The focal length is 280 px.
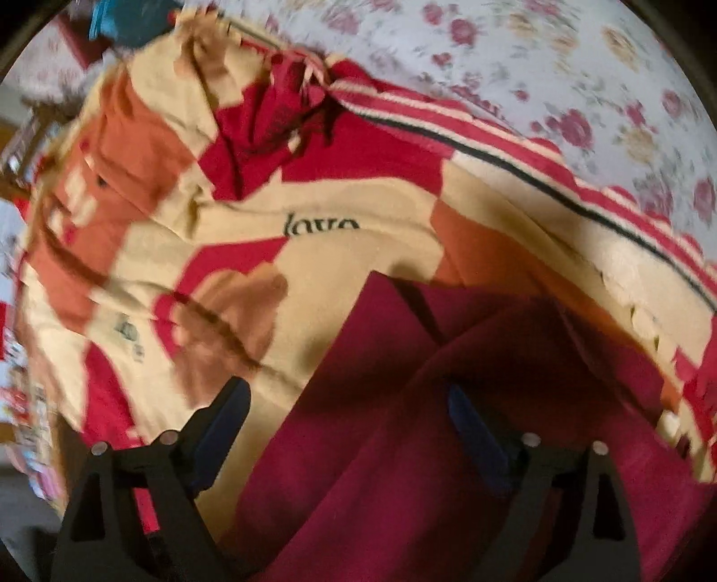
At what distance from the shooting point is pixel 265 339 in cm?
14.9

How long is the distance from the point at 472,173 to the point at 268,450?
7.75 inches

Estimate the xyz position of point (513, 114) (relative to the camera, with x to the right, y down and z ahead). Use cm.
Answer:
(11.0, -12.6, 12.2)

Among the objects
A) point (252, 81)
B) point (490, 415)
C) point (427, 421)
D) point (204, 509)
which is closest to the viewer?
point (490, 415)

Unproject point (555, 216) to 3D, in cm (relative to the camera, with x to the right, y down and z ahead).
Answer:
(12.9, -5.5, 12.7)

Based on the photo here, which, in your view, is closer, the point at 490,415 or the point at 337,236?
the point at 490,415

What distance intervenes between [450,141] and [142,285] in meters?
0.279

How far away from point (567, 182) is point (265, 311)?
0.203m

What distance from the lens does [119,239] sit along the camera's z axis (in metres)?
0.193

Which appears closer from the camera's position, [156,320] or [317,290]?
[317,290]

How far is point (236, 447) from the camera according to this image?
144mm

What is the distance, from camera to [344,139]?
0.186 meters

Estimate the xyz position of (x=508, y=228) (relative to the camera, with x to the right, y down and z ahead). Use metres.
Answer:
(0.097, -0.047, 0.140)

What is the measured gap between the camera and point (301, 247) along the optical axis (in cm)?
16.4

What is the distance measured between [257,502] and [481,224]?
19.7cm

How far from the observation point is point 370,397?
11.5cm

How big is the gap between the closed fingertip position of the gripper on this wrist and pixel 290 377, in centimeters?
3.4

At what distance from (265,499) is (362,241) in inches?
5.84

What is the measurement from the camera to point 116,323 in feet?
0.678

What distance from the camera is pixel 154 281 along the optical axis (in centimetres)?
20.4

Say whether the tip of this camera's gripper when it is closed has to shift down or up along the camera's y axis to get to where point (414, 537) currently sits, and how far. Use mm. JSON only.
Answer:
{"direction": "down", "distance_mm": 57}

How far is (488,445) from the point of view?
0.230 ft

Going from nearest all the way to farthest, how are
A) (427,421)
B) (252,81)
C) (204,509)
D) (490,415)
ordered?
(490,415) < (427,421) < (204,509) < (252,81)

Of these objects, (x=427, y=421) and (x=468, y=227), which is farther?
(x=468, y=227)

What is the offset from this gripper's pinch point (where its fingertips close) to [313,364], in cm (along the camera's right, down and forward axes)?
(-1.9, -0.6, 1.4)

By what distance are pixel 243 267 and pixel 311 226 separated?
0.058 meters

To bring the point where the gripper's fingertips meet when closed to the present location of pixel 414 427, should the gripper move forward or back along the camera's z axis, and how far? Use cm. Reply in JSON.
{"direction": "back", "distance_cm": 3.0}
